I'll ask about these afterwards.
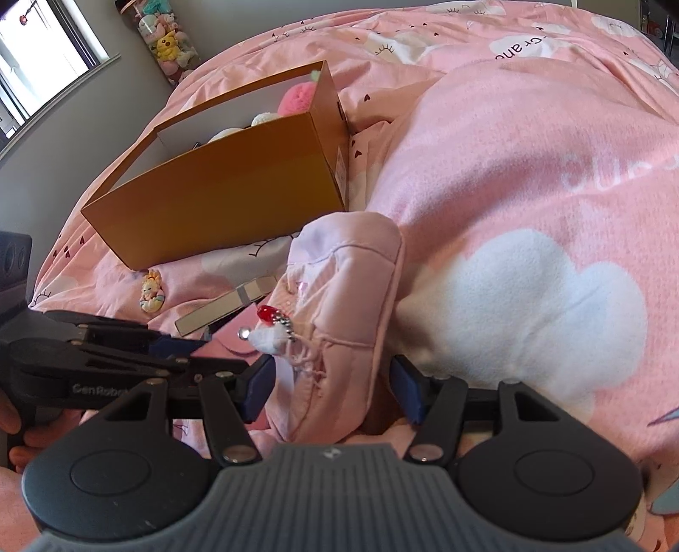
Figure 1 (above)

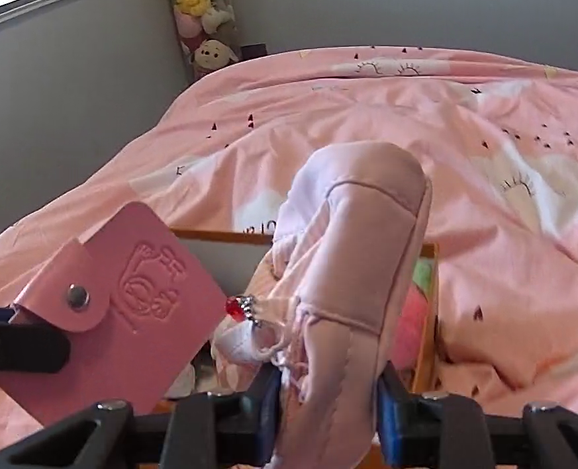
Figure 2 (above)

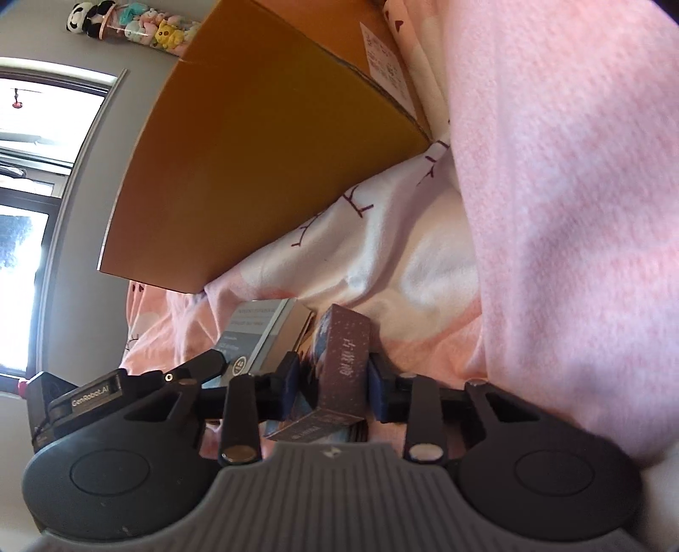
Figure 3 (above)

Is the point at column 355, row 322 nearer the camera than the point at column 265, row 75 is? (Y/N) N
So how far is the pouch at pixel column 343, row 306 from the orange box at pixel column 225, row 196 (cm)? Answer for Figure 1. 20.7
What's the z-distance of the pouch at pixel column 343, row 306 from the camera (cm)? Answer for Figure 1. 12.0
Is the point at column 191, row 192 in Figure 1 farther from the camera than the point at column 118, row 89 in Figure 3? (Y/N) N
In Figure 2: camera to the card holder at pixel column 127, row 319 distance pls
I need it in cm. 20.5
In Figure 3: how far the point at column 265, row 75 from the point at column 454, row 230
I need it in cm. 10.4
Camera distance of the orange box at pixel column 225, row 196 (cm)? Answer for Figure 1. 27.3
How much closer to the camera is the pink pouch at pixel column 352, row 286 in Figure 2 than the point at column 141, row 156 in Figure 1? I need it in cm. 26.6
